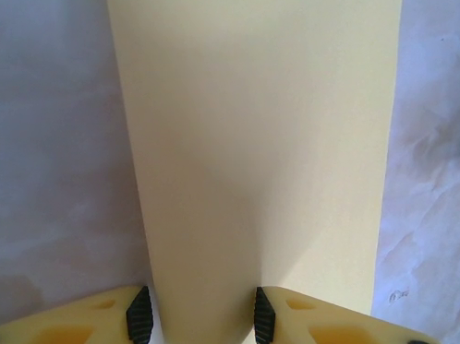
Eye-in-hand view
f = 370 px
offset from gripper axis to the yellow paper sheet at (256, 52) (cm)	1.3 right, 5.9 up
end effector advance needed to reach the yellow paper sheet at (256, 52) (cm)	2.1
